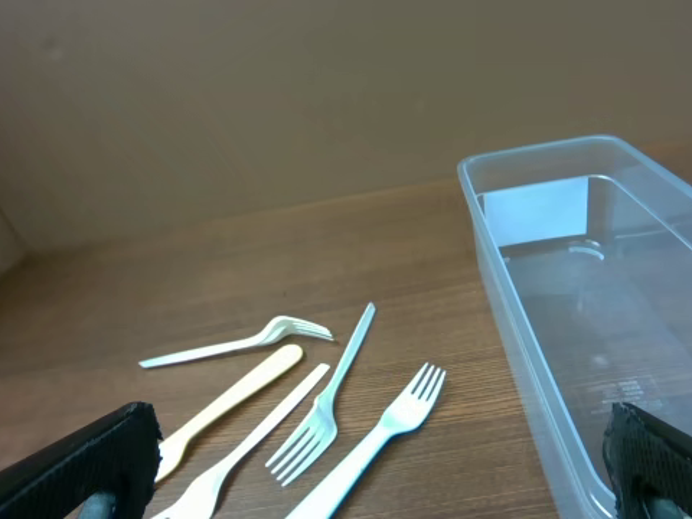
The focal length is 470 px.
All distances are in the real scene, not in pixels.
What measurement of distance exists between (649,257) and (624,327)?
7.5cm

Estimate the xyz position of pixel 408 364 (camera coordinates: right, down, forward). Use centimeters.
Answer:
(4.6, 7.6, 34.0)

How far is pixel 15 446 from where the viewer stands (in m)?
0.366

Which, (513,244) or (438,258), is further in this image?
(438,258)

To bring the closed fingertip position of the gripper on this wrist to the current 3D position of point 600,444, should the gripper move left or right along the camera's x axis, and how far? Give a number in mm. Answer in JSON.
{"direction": "right", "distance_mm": 136}

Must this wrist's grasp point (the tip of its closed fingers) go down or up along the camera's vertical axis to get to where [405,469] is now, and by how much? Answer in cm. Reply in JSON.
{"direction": "down", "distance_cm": 8.8}

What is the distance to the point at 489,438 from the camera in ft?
0.891

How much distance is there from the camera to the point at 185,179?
2.045ft

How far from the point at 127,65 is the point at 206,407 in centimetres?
41.2

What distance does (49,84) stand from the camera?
568 millimetres

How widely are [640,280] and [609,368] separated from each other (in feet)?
0.335

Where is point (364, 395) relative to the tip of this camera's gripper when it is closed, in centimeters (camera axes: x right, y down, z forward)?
(0.6, 6.0, 23.0)

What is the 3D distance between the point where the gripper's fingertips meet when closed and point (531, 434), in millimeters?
212

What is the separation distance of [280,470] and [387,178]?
15.98 inches

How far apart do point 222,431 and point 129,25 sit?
45.1 centimetres

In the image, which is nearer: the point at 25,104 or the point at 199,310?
the point at 199,310

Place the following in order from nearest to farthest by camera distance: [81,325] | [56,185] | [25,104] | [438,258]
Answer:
[438,258]
[81,325]
[25,104]
[56,185]

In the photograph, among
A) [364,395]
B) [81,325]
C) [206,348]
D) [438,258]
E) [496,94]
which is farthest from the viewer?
[496,94]

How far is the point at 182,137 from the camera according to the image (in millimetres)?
594

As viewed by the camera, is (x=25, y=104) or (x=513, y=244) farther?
(x=25, y=104)

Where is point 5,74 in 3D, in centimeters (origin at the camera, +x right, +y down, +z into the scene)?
(-38.8, -21.2, 56.6)

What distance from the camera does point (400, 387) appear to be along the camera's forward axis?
1.059ft

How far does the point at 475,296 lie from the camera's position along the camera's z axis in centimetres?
38.8

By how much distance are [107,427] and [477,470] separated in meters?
0.227

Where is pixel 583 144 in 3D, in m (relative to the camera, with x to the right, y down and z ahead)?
(0.193, -0.093, 0.364)

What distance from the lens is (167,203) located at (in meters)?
0.644

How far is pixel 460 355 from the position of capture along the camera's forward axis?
33.4 cm
